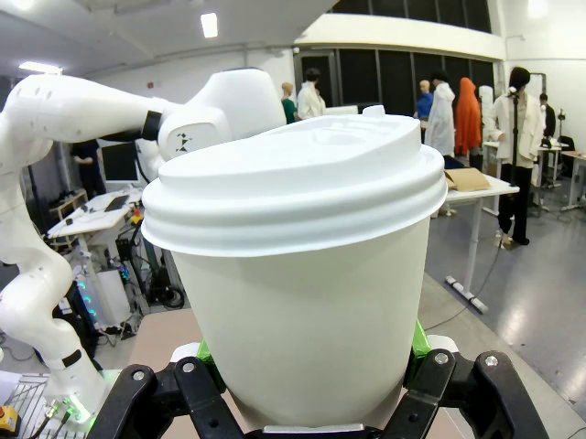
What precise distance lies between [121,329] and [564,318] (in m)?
3.30

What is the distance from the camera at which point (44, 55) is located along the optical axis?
115.87 inches

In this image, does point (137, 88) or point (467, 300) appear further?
point (137, 88)

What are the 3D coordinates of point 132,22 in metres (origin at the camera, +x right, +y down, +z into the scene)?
(-1.725, -2.194, 2.789)

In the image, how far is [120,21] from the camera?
2.62m

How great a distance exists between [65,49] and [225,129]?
4.37 metres

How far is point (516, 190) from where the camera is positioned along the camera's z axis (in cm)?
163.9

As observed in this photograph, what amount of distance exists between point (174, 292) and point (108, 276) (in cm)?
53.3

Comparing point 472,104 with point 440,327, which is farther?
point 472,104

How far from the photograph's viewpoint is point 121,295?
2302mm

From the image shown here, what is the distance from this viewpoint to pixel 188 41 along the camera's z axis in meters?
4.44

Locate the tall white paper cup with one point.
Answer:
(312,302)

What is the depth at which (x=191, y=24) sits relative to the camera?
11.437 feet

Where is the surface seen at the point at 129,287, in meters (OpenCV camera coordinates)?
(-1.291, 0.477, 2.381)

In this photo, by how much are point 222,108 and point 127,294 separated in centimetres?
245.1

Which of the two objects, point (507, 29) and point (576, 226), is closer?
point (576, 226)

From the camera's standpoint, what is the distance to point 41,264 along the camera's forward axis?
563 millimetres

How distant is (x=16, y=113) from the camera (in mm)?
366
